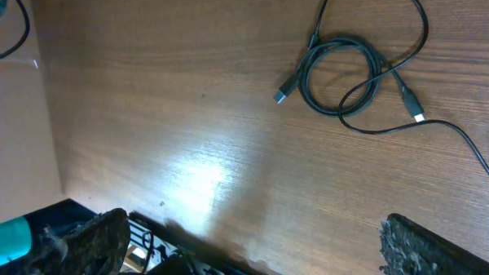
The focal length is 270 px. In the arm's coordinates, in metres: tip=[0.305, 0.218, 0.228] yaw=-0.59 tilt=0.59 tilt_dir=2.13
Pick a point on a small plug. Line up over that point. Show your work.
Small plug: at (411, 103)
Going straight down, the gripper lands at: (371, 124)
Error right in the picture ≈ 0.037 m
Error up in the picture ≈ 0.026 m
Picture right, in the arm's axes = (cos(yaw), sin(yaw)) = (cos(-0.59), sin(-0.59)) = (0.831, -0.556)
Picture up, in the arm's axes = (-sin(yaw), cos(yaw)) = (0.556, 0.831)
Move = error right · picture right + error up · picture up = 0.037 · (0.831, -0.556) + 0.026 · (0.556, 0.831) = (0.045, 0.001) m
Goal = tip + move = (0.305, 0.218) + (0.045, 0.001) = (0.350, 0.219) m
Length of the move = √(0.045² + 0.001²) = 0.045 m
Already lined up (within 0.02 m)? 0.045 ≥ 0.02, so no
